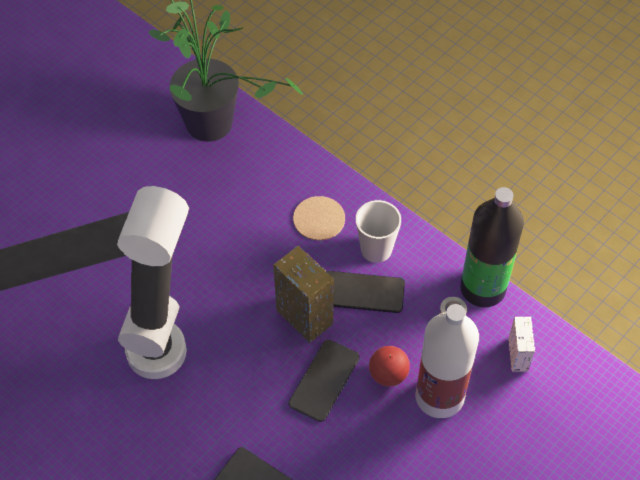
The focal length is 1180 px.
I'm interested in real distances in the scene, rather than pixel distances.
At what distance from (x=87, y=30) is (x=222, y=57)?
0.87 m

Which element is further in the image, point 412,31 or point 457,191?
point 412,31

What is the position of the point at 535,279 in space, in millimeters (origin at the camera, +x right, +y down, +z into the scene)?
(554, 102, 3026)

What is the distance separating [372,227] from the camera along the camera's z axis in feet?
7.45

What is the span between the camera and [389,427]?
2085mm

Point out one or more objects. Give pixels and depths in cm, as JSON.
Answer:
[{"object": "phone", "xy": [368, 292], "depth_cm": 222.3}, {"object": "cup", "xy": [377, 225], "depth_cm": 226.7}]

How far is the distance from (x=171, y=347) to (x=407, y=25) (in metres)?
1.68

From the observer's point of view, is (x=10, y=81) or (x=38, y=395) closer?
(x=38, y=395)

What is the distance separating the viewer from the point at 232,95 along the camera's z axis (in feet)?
7.65

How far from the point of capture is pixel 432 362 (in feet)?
6.34

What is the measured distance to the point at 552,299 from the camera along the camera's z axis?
9.824 feet

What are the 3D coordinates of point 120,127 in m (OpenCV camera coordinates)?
(-0.415, -0.234, 2.446)

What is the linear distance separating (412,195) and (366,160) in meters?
0.17

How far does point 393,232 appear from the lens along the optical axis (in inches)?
85.69

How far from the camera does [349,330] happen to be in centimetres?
218.9

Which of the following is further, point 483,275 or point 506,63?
point 506,63

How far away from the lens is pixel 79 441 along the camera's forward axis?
2.07 metres

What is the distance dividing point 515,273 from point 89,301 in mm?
1243
